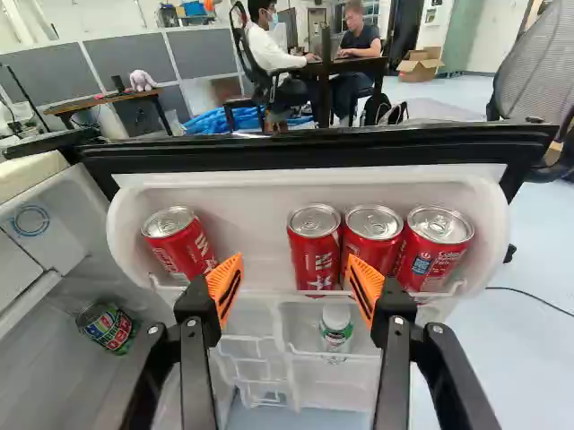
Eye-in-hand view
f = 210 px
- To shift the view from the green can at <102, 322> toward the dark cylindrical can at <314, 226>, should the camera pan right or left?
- Right.
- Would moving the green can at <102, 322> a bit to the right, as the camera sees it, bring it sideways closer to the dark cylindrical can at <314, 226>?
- Yes.
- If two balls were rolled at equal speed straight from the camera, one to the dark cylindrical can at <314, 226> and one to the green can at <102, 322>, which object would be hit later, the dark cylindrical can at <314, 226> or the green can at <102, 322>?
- The green can.
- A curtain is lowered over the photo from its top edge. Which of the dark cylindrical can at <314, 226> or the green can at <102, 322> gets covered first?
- The dark cylindrical can.
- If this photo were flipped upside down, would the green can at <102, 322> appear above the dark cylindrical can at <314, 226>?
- Yes.
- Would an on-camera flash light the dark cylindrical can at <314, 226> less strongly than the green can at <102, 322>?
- No.
